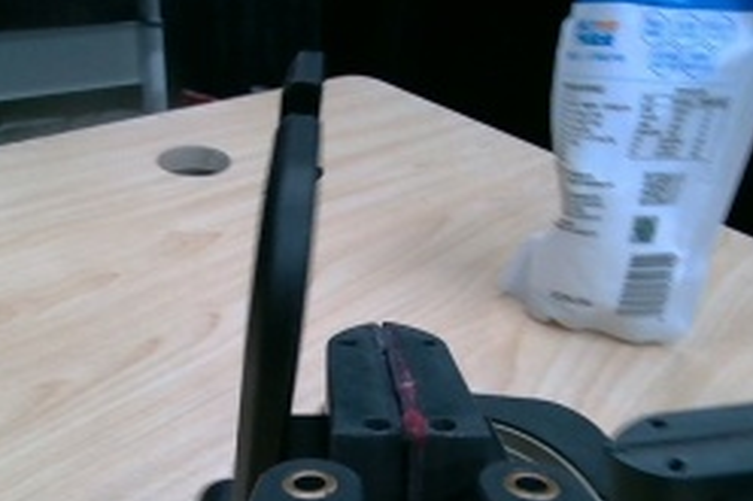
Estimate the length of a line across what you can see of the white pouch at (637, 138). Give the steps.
Real size ≈ 8.7 cm
Edge pixels: (555, 113), (743, 171)
Apparent size = sqrt((743 - 555)^2 + (171 - 113)^2) = 197 px
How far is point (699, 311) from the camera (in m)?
0.363
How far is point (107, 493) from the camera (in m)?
0.233
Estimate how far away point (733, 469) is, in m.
0.118
